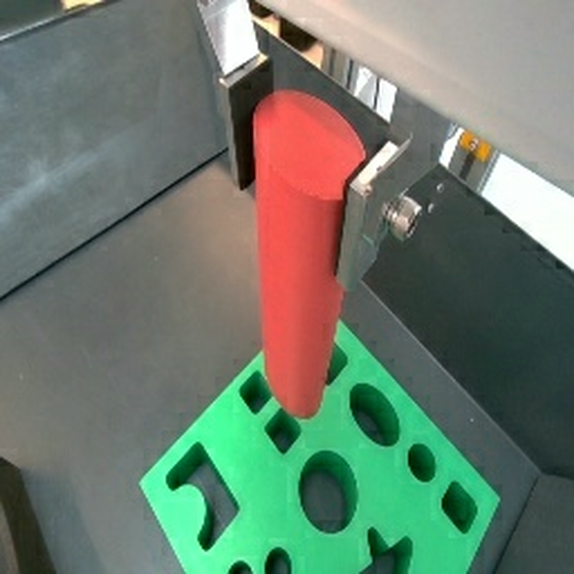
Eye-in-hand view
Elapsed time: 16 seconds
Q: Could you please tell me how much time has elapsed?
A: 16 seconds
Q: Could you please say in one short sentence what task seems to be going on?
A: The robot seems to be inserting a peg into a matching hole in a board.
Q: I'd like the distance from the camera to the green block at (x=326, y=494).
A: about 35.2 centimetres
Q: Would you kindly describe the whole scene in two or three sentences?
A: A gripper with metal jaws holds a long red peg above a green board with holes of various shapes. The board lies on a dark grey surface with dark panels around it. Some bright background is visible beyond the panels near the top right.
Q: what depth is the spot at pixel (x=339, y=39) at
A: about 8.4 centimetres
Q: At what distance from the camera does the spot at pixel (x=247, y=102) appear?
A: about 13.8 centimetres
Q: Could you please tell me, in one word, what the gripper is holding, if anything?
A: Peg
